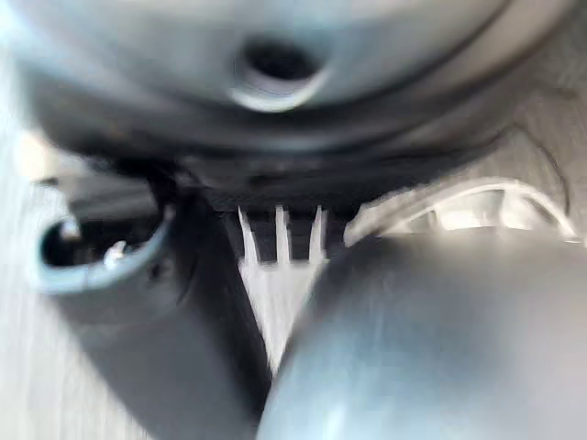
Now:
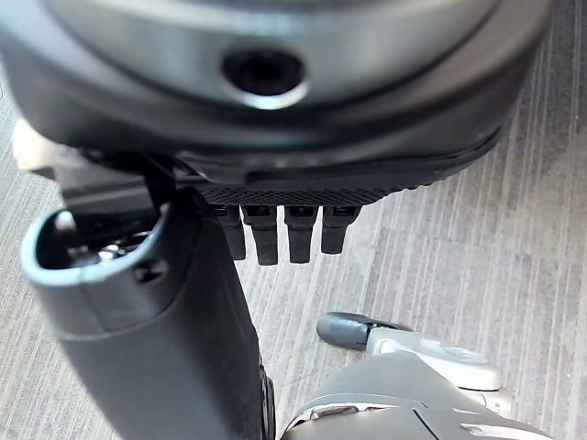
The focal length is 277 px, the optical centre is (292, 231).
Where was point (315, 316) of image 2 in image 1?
hidden
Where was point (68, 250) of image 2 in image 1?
on the gripper
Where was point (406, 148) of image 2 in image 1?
on the gripper
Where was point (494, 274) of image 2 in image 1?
hidden
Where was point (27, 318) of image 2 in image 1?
out of view
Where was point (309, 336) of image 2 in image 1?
hidden
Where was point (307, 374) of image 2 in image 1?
hidden
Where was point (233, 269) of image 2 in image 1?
on the gripper
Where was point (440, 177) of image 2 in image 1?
on the gripper
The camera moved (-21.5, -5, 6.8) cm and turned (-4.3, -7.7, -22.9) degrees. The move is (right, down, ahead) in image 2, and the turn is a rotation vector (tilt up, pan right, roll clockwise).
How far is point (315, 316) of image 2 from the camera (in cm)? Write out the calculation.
In image 1: hidden, so can't triangulate
Depth ≈ 59.6 cm
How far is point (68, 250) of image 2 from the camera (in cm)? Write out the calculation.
In image 1: it moves with the camera, so can't triangulate
Depth ≈ 5.4 cm
